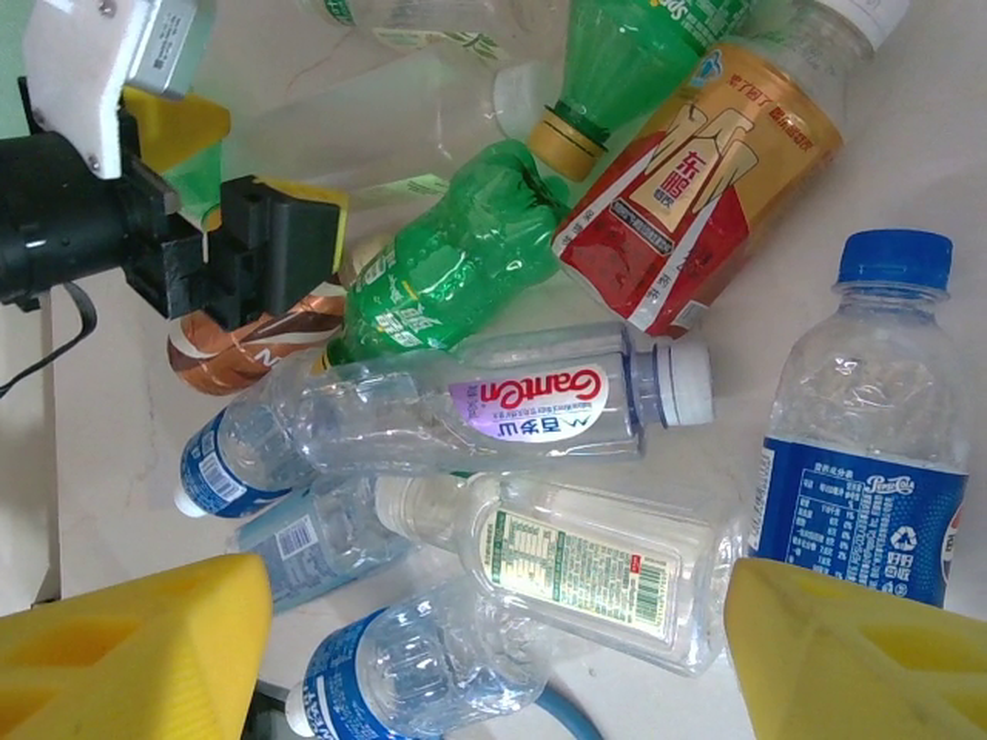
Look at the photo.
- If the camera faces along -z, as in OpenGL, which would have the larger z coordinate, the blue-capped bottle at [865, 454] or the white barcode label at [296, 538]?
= the blue-capped bottle
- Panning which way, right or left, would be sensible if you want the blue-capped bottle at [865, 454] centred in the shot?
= right
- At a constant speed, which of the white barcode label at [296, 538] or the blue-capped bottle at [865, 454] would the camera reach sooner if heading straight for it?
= the blue-capped bottle
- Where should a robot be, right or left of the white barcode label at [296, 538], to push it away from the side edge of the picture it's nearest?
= left
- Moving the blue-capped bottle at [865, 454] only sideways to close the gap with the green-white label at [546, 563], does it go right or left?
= left
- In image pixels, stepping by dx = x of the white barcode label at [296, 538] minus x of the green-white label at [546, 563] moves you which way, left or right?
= left
